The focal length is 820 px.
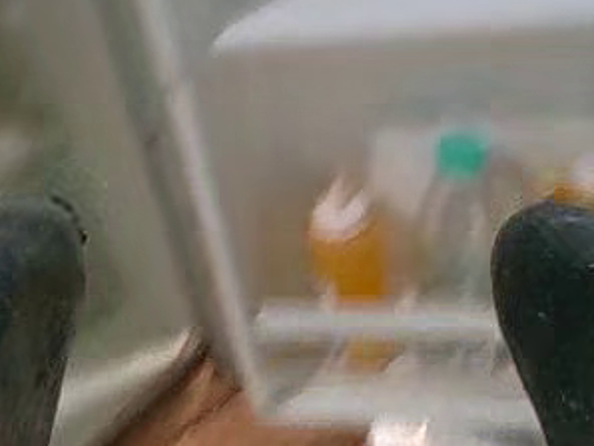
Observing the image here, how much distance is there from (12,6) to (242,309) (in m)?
0.257

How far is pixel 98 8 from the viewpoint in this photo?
18.41 inches

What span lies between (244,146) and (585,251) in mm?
410

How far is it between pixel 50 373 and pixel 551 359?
55mm

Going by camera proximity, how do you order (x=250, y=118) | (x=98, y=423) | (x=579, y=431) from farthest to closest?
1. (x=98, y=423)
2. (x=250, y=118)
3. (x=579, y=431)

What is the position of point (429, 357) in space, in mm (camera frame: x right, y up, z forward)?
(95, -97, 593)

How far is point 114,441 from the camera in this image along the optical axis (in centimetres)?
75.7

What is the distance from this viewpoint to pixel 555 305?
0.089 meters

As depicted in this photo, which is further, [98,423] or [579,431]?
[98,423]

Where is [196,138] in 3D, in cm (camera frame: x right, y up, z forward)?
(-5.8, 4.8, 45.6)

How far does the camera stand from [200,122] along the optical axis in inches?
17.81

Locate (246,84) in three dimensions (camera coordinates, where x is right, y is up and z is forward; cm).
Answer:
(-3.0, 8.0, 46.2)

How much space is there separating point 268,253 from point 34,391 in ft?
1.531

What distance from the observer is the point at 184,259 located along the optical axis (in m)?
0.628

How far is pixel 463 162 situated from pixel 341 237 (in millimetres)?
99

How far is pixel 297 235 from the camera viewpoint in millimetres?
557

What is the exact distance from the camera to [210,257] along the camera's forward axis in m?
0.517

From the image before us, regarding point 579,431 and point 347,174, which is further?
point 347,174

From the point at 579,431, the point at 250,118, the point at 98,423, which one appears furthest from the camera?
the point at 98,423

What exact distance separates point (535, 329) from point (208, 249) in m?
0.424

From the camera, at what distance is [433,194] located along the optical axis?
0.533 m

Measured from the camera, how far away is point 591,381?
8.1 cm

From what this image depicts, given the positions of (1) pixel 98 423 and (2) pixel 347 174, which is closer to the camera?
(2) pixel 347 174
